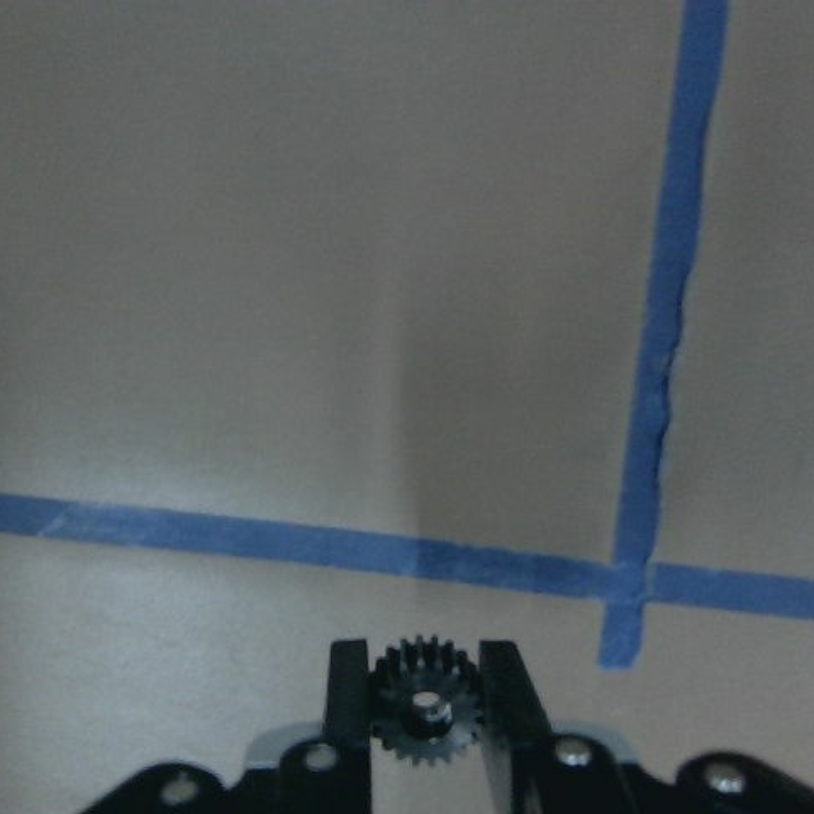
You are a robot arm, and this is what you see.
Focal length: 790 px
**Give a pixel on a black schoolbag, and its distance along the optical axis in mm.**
Black schoolbag not visible

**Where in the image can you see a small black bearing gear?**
(426,699)

